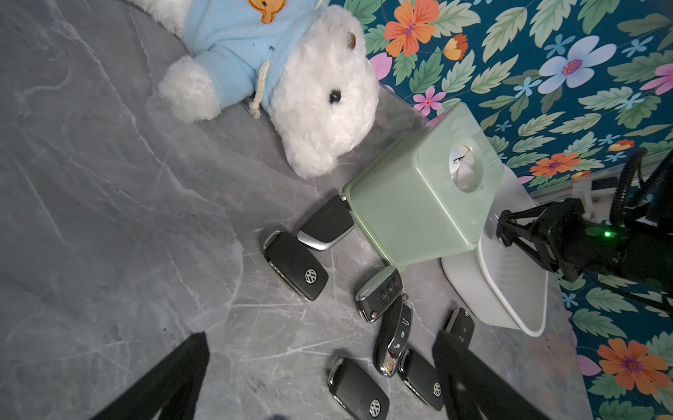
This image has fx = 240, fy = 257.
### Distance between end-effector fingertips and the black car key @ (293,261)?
Around 4.8 inches

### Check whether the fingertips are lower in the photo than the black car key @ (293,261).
Yes

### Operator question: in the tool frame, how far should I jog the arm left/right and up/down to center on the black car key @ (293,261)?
1.2 inches to the left, then 1.8 inches down

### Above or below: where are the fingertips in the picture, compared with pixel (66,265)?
Below

